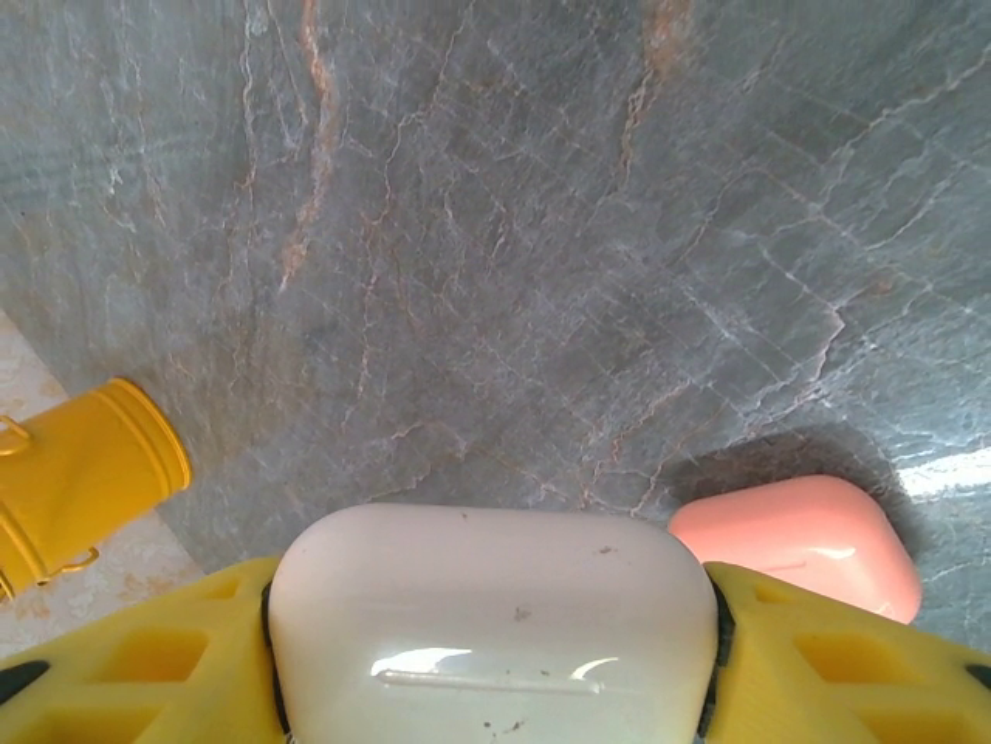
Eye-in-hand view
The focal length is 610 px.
How far is the coral-pink charging case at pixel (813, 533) beyond where the jaws currently end, along the gripper axis in centimetres?
=> 4.4 cm
My fingers vs the coral-pink charging case: how far apart, left to right in centimetres?
=> 7.5 cm to the right
